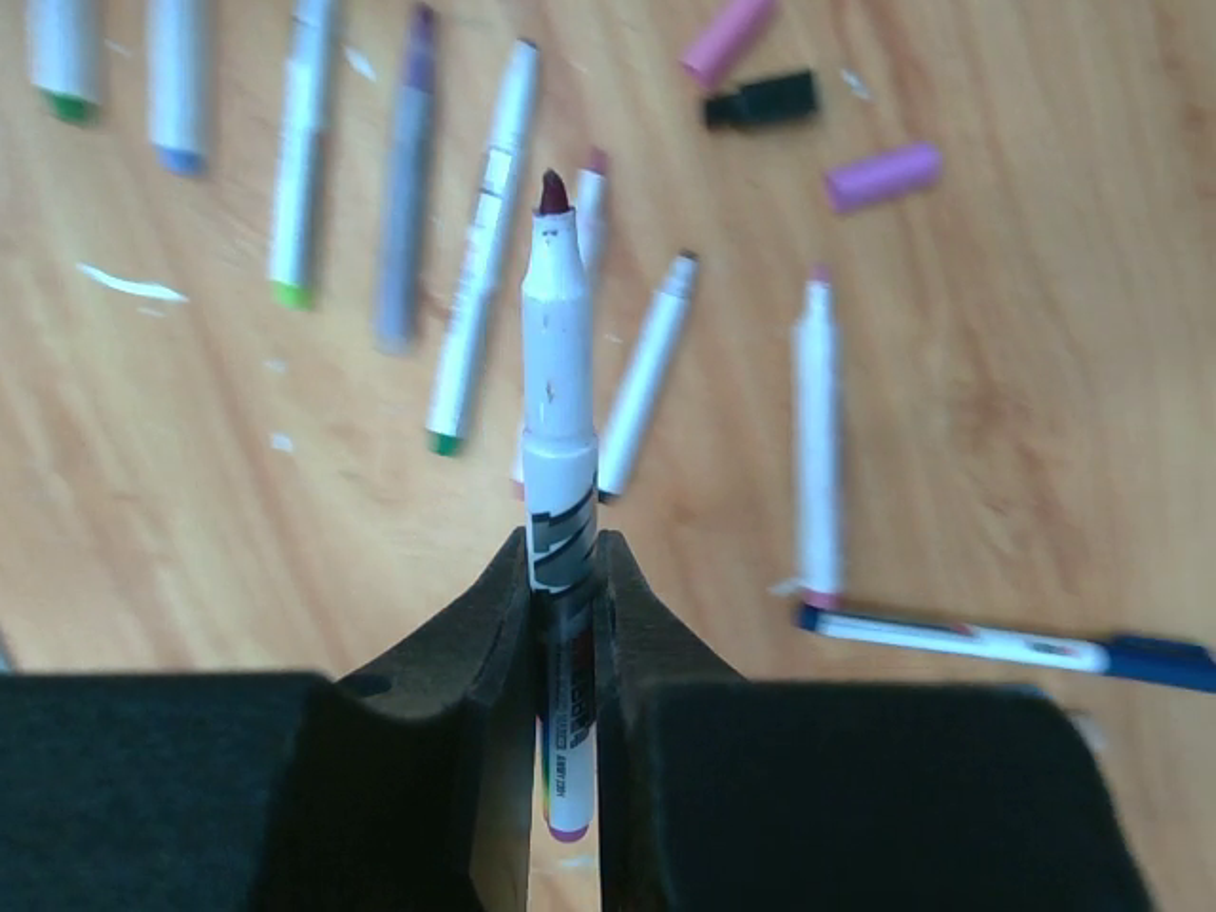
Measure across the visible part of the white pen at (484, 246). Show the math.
Real size: about 12.9 cm
Edges: (440, 452), (529, 42)
Size in pixels = sqrt((529 - 440)^2 + (452 - 42)^2) = 420 px
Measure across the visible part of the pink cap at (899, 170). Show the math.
Real size: about 3.4 cm
Edges: (829, 194), (941, 157)
Size in pixels = sqrt((941 - 829)^2 + (194 - 157)^2) = 118 px
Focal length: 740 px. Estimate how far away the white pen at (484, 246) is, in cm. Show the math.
Distance from the camera = focal length * real size / size in pixels = 740 * 12.9 / 420 = 22.7 cm
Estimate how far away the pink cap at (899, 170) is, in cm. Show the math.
Distance from the camera = focal length * real size / size in pixels = 740 * 3.4 / 118 = 21.3 cm
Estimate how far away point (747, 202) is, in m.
0.230
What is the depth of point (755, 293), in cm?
23.5
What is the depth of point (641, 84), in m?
0.225
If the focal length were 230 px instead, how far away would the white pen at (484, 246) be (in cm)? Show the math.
Distance from the camera = focal length * real size / size in pixels = 230 * 12.9 / 420 = 7.1 cm
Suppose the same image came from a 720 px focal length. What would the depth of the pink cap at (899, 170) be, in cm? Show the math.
Distance from the camera = focal length * real size / size in pixels = 720 * 3.4 / 118 = 20.7 cm
